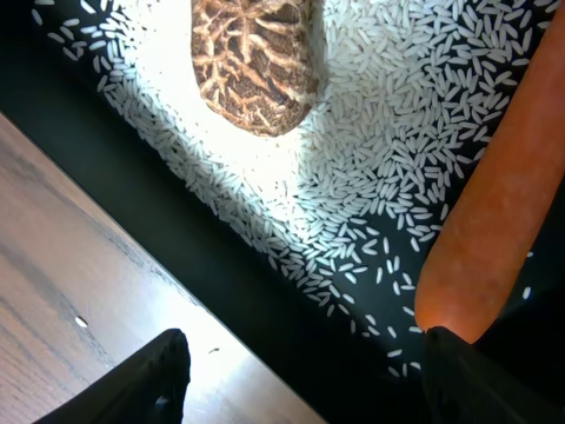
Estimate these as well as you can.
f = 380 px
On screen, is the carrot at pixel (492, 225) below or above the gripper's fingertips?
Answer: Above
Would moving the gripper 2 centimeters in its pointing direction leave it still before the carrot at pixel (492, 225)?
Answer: Yes
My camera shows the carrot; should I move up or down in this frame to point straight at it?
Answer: up
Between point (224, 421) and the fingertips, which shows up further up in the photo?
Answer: The fingertips
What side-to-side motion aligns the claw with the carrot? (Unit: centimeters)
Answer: 6 right
